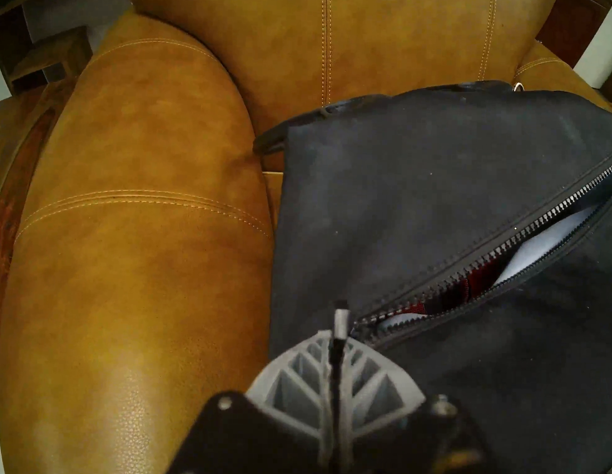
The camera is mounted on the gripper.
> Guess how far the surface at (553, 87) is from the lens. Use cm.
49
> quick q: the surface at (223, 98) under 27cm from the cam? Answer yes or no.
no
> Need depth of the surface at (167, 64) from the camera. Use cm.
37
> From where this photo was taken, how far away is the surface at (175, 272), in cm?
22
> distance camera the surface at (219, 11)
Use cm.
39
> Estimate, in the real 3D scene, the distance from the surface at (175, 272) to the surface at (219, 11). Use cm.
37
